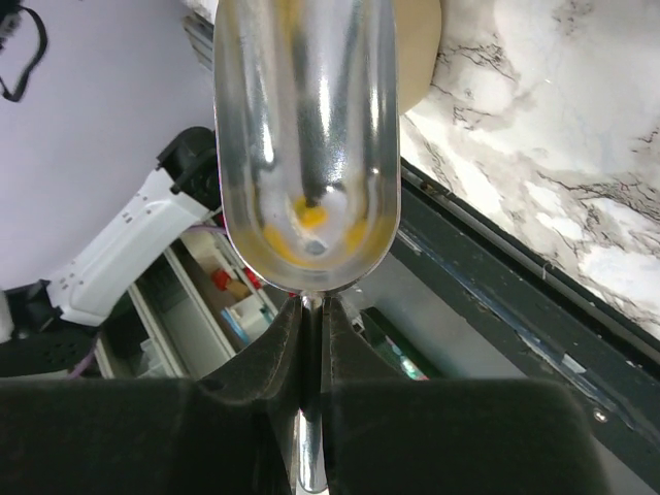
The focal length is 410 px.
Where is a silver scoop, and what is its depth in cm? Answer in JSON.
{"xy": [305, 69], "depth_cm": 11.7}
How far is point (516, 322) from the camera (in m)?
0.330
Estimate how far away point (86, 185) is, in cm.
69.0
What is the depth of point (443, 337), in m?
0.500
